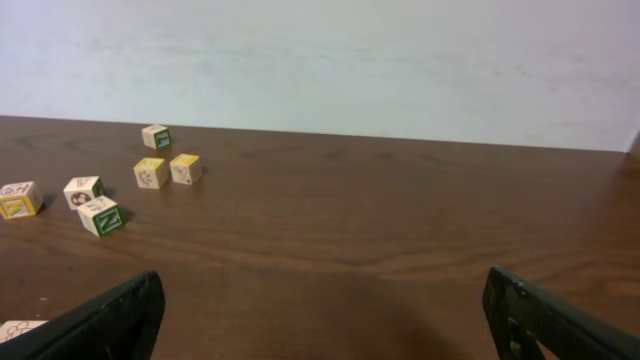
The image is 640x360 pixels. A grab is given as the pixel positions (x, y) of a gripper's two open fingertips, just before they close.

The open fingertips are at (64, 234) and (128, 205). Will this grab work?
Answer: Yes

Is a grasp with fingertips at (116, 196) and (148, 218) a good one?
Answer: No

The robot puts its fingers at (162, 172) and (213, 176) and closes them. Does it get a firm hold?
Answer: No

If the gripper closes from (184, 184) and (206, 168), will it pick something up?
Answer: Yes

